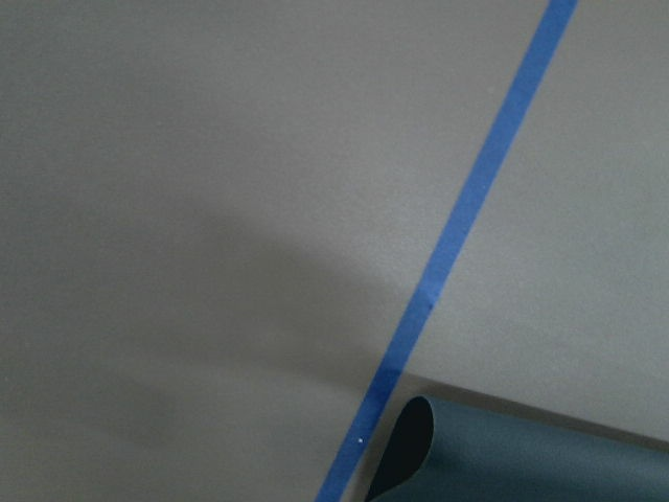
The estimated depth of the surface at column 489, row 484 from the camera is 186 millimetres.
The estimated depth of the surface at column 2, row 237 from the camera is 154 millimetres.
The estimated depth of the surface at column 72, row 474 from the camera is 177 millimetres.
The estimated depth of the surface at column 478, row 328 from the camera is 202 millimetres.
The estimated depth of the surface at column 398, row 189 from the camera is 181 millimetres.
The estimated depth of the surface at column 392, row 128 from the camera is 175 millimetres.
